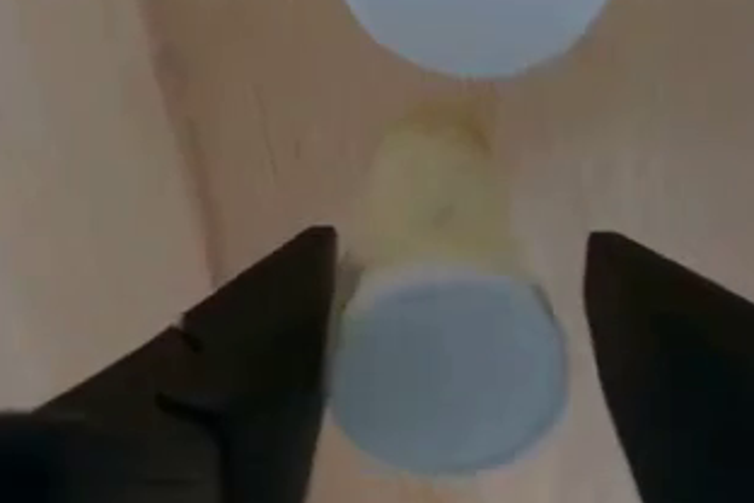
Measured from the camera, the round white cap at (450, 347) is 8 cm away.
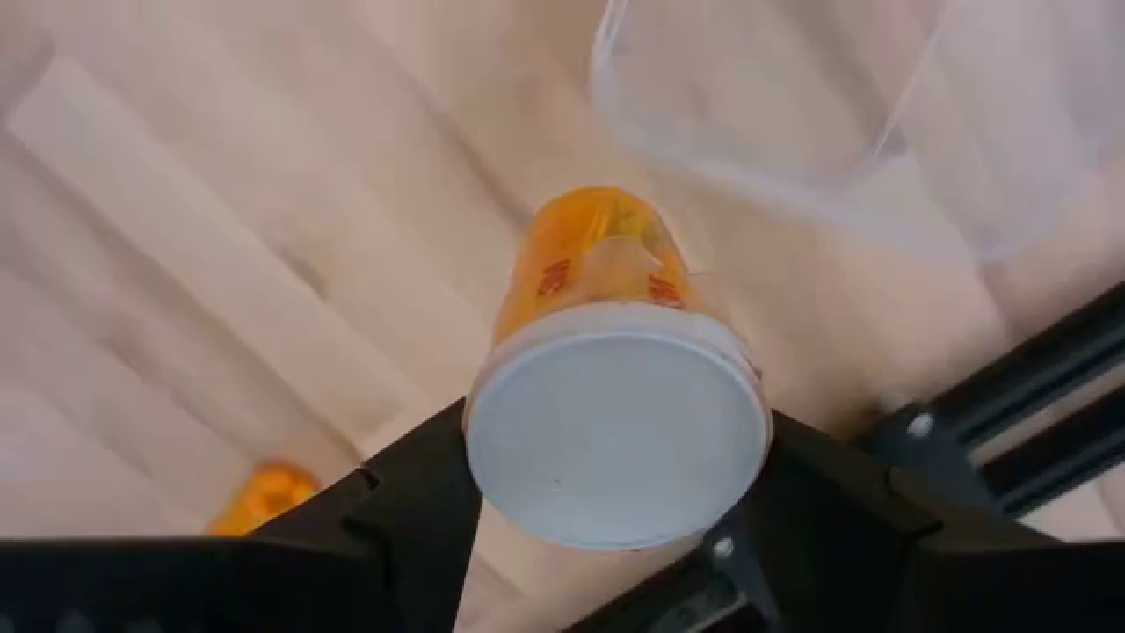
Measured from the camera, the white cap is 9 cm away.
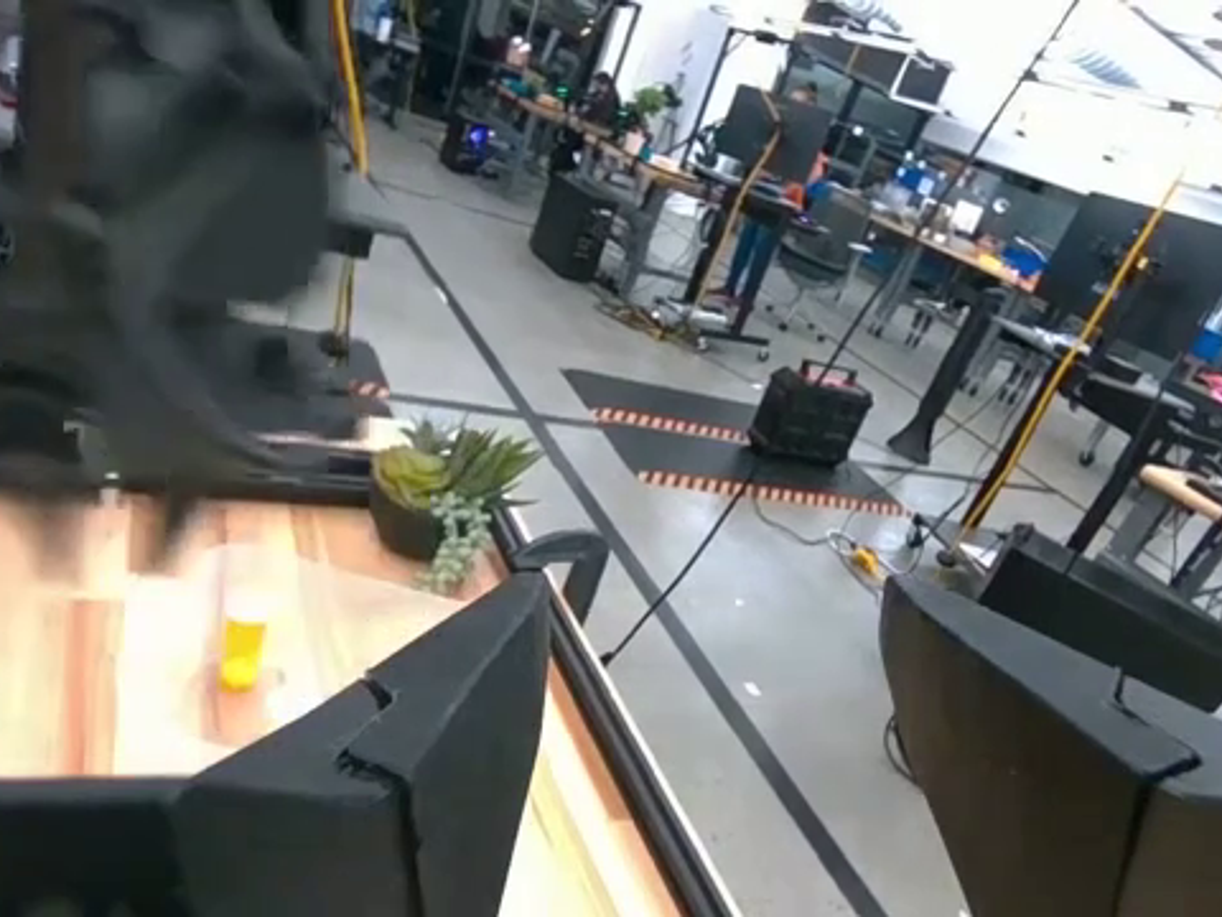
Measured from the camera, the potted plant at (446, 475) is 70 cm away.
